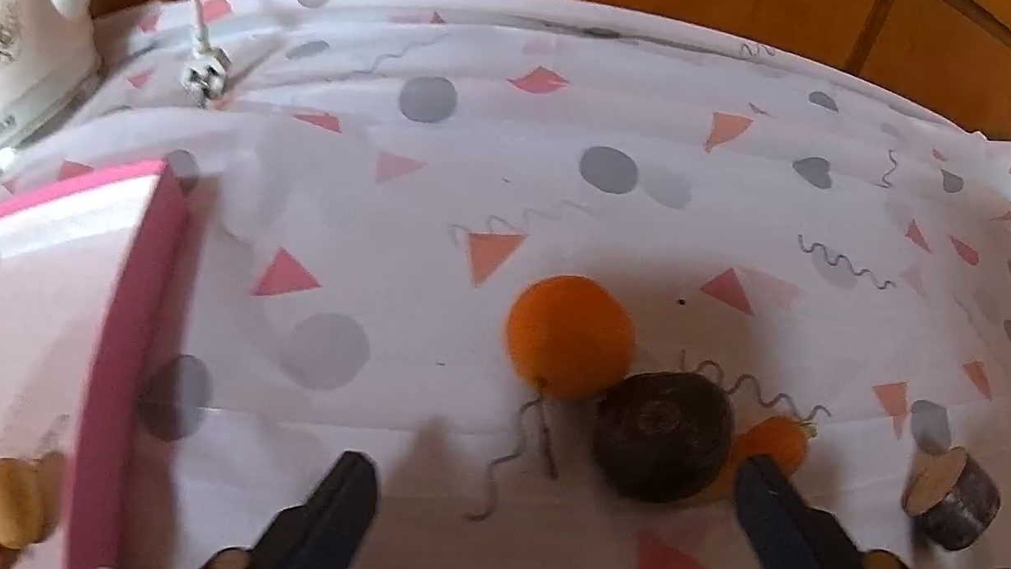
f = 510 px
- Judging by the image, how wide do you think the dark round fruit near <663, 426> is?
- 4.1 cm
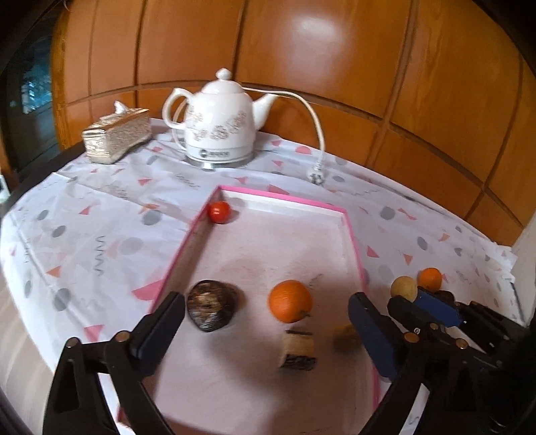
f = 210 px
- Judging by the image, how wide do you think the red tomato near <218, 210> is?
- 2.7 cm
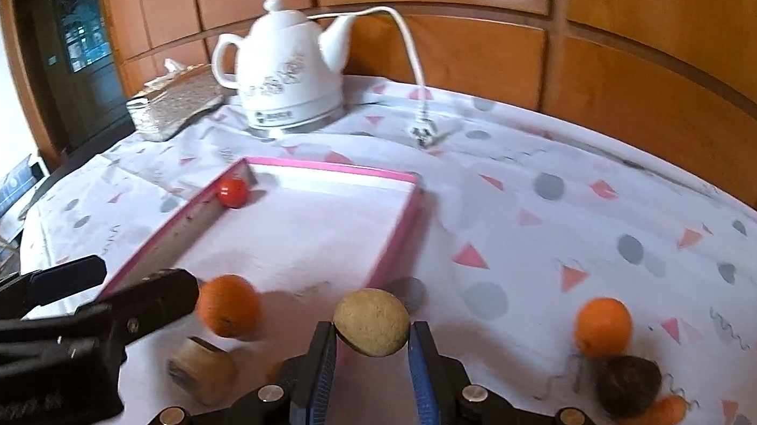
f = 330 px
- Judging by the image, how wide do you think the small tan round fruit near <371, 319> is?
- 2.8 cm
